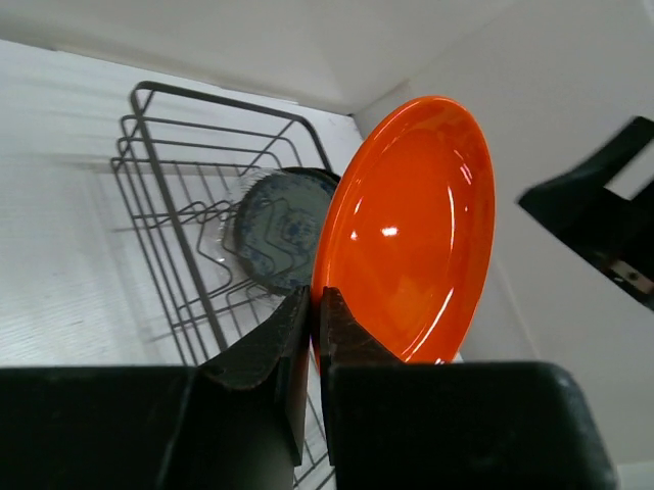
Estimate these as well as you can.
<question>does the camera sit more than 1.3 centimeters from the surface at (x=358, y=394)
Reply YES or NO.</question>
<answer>YES</answer>
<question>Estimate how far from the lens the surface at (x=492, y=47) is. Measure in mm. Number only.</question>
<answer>792</answer>
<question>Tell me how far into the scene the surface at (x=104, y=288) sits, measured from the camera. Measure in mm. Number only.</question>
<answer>349</answer>
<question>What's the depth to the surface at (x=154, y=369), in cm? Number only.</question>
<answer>3.4</answer>
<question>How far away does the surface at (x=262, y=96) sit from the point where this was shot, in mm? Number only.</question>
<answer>662</answer>
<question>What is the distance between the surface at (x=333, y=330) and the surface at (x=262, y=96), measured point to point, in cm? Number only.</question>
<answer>63.8</answer>
